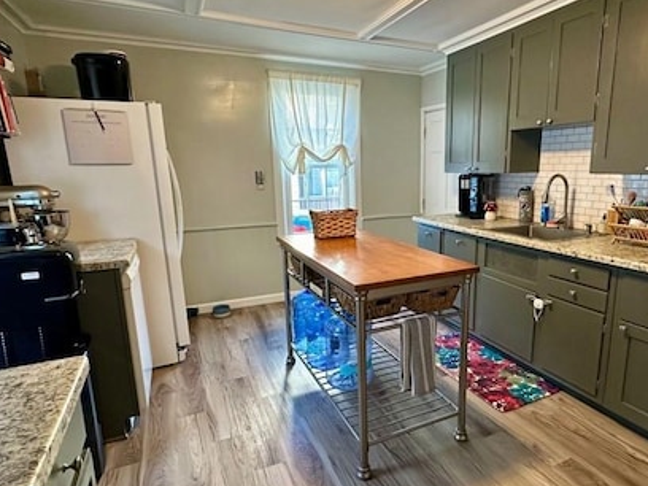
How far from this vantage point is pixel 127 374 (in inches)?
94.1

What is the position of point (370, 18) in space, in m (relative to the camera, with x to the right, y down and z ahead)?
(0.38, -1.67, 3.11)

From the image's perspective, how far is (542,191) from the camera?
3.12 metres

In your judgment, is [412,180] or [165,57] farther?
[412,180]

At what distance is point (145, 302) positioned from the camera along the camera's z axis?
3080 millimetres

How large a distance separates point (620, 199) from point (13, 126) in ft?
11.9

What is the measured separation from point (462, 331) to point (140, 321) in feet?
6.14

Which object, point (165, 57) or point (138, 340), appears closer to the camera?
point (138, 340)

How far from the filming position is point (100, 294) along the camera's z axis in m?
2.32

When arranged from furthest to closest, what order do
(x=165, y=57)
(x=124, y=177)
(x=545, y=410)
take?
(x=165, y=57) > (x=124, y=177) > (x=545, y=410)

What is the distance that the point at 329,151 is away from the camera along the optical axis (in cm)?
436

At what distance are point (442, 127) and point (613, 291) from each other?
2906 millimetres

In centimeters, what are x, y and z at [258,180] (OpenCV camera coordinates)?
(-60, -62, 426)

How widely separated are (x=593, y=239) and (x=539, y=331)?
0.68 m

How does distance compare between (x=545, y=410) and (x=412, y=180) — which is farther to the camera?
(x=412, y=180)

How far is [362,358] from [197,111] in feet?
9.97

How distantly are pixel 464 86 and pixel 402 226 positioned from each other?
1.86 meters

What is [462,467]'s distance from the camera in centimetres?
191

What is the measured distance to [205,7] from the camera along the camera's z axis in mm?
2980

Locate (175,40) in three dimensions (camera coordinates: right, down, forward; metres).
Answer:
(-1.21, -1.71, 3.77)

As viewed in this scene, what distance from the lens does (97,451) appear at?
2.06 m

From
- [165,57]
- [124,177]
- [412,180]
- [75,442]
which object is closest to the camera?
[75,442]

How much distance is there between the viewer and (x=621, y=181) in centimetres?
250
